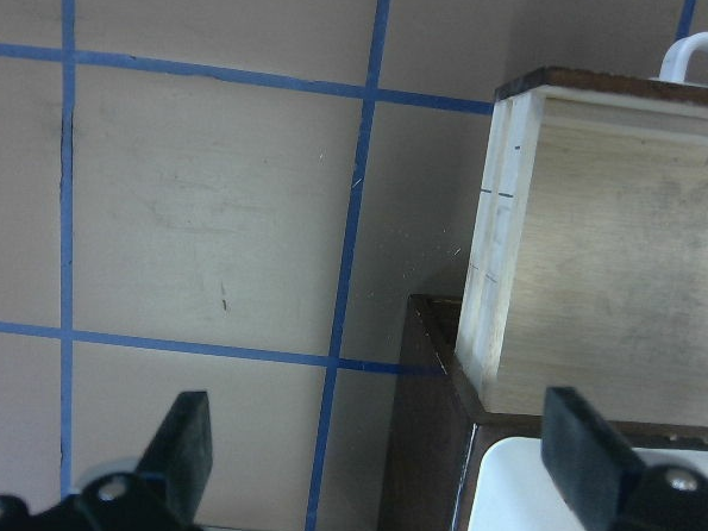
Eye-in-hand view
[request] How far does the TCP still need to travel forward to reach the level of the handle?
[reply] 6.9 inches
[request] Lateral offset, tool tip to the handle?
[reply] right 6.7 inches
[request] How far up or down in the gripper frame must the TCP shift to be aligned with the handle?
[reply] up 4.6 inches
